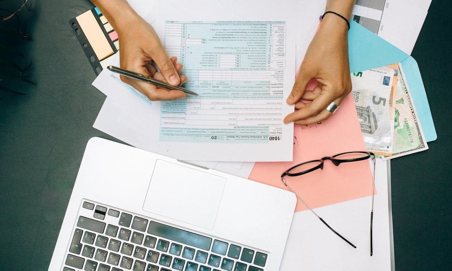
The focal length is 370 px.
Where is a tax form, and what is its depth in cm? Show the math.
Location: (227, 82)
Edges: (211, 141), (244, 22)
Size in the image = sqrt((244 - 211)^2 + (141 - 22)^2) = 123 px
True size: about 18.9 cm
Distance from the camera = focal length * true size / size in the image = 370 * 18.9 / 123 = 56.9 cm
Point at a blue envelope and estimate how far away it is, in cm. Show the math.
Location: (384, 56)
Edges: (350, 23), (436, 137)
Size in the image = sqrt((436 - 350)^2 + (137 - 23)^2) = 143 px
True size: about 22.1 cm
Distance from the camera = focal length * true size / size in the image = 370 * 22.1 / 143 = 57.2 cm
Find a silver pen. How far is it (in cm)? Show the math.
Location: (147, 79)
Edges: (106, 67), (197, 95)
Size in the image = sqrt((197 - 106)^2 + (95 - 67)^2) = 95 px
True size: about 12.3 cm
Distance from the camera = focal length * true size / size in the image = 370 * 12.3 / 95 = 47.9 cm
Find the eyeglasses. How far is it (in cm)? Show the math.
Location: (335, 162)
Edges: (304, 162), (372, 210)
Size in the image = sqrt((372 - 304)^2 + (210 - 162)^2) = 83 px
True size: about 12.8 cm
Distance from the camera = focal length * true size / size in the image = 370 * 12.8 / 83 = 57.1 cm
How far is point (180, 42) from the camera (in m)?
0.573
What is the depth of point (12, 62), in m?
0.573
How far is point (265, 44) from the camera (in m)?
0.569
